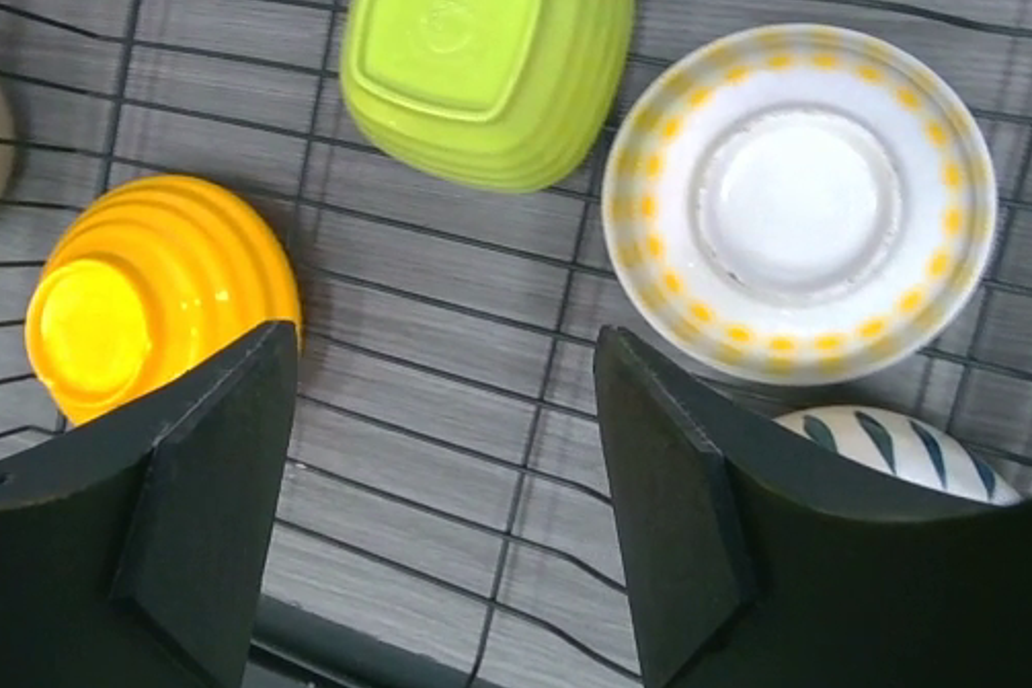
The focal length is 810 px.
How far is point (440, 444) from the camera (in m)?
0.330
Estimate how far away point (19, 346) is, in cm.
40.5
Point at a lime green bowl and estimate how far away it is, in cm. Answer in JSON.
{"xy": [487, 35], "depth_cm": 25.1}
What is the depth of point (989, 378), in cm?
27.1
